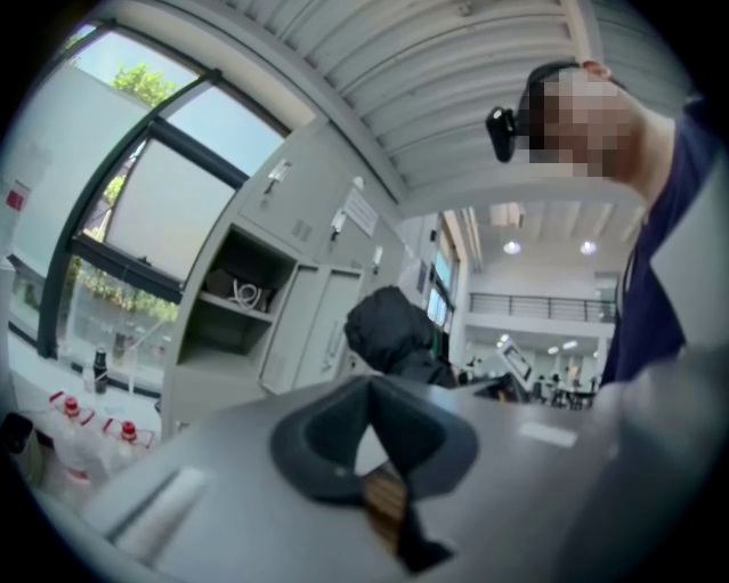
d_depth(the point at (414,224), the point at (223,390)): 179 cm
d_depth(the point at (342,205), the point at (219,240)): 31 cm
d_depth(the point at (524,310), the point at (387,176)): 288 cm
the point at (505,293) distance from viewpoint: 472 cm
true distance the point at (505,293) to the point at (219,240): 666 cm
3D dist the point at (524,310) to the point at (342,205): 648 cm
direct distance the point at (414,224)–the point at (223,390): 239 cm
